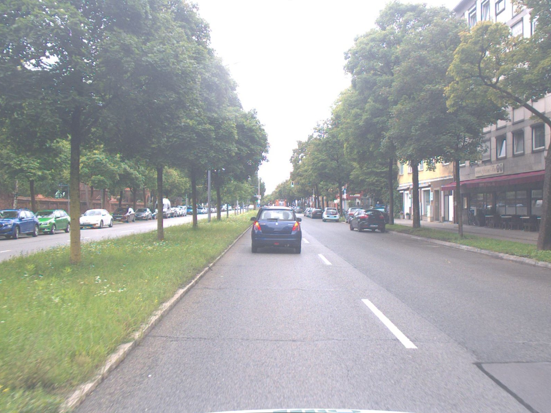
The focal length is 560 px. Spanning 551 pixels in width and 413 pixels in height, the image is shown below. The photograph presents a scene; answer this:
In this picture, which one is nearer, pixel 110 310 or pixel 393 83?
pixel 110 310

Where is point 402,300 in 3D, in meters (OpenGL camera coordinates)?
(2.08, -1.48, -9.10)

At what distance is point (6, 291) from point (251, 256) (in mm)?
9082

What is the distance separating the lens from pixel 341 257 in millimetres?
16588

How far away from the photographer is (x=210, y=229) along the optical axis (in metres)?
28.7

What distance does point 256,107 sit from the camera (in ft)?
134

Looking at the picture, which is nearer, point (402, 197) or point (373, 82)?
point (373, 82)

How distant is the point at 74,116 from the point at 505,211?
92.8ft

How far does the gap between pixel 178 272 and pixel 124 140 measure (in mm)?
4732

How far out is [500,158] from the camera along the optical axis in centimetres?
3481

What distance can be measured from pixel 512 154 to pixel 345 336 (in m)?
29.8

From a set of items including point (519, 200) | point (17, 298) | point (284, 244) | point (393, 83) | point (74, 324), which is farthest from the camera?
point (519, 200)

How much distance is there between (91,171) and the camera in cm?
5263

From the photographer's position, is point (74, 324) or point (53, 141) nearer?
point (74, 324)

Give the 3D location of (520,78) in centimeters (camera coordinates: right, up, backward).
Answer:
(748, 371, -1678)

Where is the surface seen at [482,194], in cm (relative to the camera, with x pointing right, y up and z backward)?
(1428, 79, -3803)

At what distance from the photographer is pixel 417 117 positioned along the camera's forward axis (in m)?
26.0

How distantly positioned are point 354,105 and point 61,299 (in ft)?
92.8

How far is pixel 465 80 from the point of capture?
2018cm

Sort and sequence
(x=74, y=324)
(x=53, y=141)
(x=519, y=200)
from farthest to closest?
(x=519, y=200), (x=53, y=141), (x=74, y=324)

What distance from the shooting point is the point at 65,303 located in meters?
7.26

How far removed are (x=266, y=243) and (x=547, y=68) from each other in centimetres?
971

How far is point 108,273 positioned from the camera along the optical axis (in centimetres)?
1079
